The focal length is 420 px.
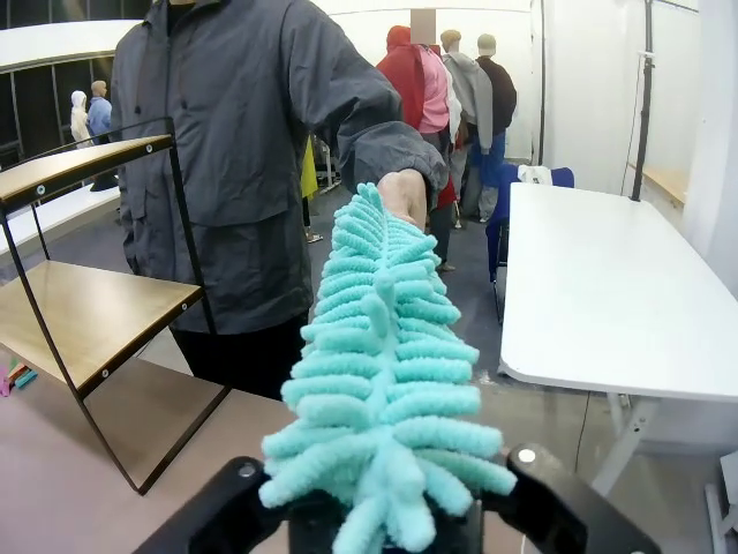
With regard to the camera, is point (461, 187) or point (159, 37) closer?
point (159, 37)

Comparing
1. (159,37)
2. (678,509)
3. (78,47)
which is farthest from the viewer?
(78,47)

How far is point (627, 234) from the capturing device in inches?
39.97

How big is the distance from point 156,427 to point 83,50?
665.9 cm

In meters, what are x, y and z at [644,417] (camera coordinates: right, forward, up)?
(0.481, 0.591, -0.225)

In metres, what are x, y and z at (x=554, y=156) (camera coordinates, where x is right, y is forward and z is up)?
(1.517, 3.064, 1.083)

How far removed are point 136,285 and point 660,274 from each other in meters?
1.024

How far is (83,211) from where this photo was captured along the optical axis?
1.540m

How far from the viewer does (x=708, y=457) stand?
1.190 m

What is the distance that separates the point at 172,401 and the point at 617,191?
3545 millimetres

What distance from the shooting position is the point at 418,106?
2.008m

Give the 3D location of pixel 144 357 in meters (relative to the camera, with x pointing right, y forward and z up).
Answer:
(-1.240, 2.046, -0.379)

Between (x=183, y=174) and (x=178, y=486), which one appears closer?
(x=178, y=486)

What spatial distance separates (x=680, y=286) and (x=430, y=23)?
1.987 meters

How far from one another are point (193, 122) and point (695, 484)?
6.262ft

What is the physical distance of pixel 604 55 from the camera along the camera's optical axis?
2.543 metres

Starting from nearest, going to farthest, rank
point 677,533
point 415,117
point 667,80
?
point 677,533 → point 415,117 → point 667,80

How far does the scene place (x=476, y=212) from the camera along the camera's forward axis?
336.3 cm

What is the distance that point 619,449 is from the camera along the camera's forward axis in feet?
2.110

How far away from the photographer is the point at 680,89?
237.7 centimetres

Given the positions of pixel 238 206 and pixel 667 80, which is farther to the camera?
pixel 667 80

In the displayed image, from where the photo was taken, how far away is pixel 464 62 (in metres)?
2.666

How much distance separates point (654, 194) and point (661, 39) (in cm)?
179.4
